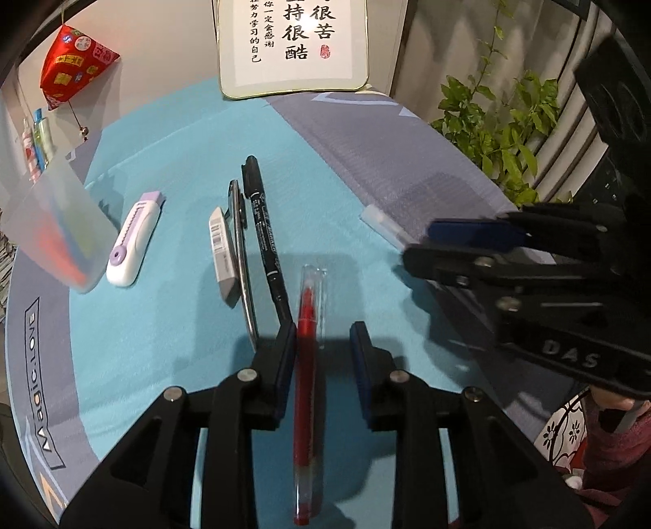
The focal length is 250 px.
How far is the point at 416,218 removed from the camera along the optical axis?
0.17 m

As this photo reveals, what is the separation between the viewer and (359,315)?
0.13 meters

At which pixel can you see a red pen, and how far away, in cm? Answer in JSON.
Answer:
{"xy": [307, 366], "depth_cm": 11.3}

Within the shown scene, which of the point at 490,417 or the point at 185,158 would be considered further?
the point at 185,158

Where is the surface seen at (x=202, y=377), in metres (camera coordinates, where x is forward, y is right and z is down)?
(0.111, -0.066, 0.059)

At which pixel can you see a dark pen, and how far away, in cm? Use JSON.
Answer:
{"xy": [241, 260], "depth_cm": 13.8}

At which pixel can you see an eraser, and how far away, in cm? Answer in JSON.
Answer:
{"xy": [221, 252], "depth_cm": 13.3}

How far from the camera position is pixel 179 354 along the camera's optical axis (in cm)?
11.5

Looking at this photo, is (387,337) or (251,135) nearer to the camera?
(387,337)

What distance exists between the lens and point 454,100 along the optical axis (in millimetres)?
395

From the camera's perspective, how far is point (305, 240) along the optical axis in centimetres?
15.6

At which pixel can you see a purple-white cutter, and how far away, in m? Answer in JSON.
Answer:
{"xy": [132, 243], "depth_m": 0.131}

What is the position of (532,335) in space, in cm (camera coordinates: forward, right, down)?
(5.2, 6.0, 2.1)

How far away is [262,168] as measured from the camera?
0.614 ft

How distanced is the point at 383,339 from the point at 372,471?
2.89 inches

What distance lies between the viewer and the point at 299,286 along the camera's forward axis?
0.14m

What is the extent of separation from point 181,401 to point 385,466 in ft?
0.33

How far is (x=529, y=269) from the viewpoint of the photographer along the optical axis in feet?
0.23

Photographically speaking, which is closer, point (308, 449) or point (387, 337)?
point (308, 449)

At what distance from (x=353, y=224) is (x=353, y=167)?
0.06m

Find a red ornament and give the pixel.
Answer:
[73,61]

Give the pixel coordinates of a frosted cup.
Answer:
[56, 236]

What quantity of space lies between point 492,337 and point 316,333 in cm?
11.1
